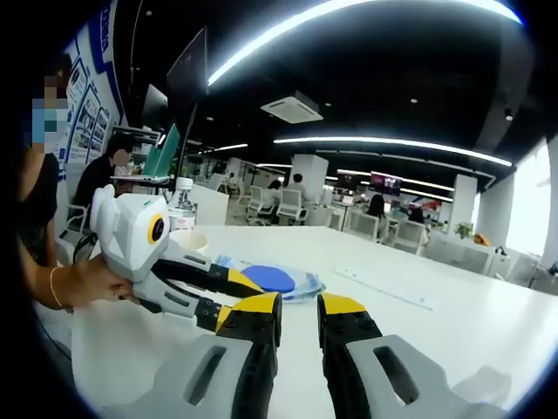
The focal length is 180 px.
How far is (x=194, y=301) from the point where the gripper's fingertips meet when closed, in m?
0.102

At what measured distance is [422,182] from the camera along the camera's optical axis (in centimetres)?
420.2

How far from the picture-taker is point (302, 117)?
11.258ft

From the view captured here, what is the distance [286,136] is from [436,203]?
4.578m

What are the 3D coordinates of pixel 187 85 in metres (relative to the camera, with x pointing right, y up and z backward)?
(-0.508, 0.597, -0.597)

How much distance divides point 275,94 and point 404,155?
353.6 cm

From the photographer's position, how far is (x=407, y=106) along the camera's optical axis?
2315 mm

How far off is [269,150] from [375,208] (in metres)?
3.561

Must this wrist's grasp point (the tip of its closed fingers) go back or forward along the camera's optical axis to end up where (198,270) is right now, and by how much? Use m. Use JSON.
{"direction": "forward", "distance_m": 0.049}

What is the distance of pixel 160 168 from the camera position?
65.9 cm

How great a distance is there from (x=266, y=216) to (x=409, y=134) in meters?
3.570

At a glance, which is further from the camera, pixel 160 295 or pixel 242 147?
pixel 242 147

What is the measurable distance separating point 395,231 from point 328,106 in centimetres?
258.7

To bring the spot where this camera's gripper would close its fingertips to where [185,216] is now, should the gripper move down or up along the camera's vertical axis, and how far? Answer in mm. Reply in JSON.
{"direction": "up", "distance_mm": 48}

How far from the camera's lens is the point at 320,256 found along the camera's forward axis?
0.603m

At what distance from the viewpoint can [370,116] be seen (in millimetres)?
3076

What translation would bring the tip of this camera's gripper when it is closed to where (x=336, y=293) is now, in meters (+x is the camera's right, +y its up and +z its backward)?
(0.073, -0.117, -0.233)

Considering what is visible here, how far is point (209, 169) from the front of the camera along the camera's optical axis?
469.9cm

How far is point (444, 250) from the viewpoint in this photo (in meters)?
0.828

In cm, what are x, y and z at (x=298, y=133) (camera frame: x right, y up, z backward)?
(5.9, 210.5, -464.1)

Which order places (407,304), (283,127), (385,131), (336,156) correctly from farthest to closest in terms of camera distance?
1. (336,156)
2. (283,127)
3. (385,131)
4. (407,304)

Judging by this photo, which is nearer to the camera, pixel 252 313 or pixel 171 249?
pixel 252 313

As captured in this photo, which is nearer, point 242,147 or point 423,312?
point 423,312

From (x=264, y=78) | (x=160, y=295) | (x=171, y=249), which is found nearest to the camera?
(x=160, y=295)

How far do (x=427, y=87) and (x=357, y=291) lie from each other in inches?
115.06

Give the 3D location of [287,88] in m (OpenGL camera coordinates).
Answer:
(-0.165, 2.234, -2.788)

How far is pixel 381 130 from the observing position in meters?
3.450
